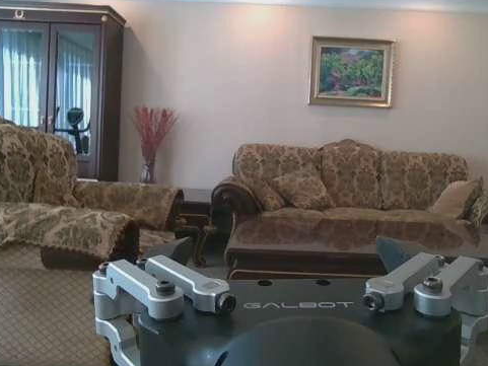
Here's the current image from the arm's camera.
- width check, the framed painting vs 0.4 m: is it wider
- Yes.
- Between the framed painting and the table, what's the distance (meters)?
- Roughly 2.33 m.
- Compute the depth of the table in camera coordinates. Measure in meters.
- Roughly 1.89 m.
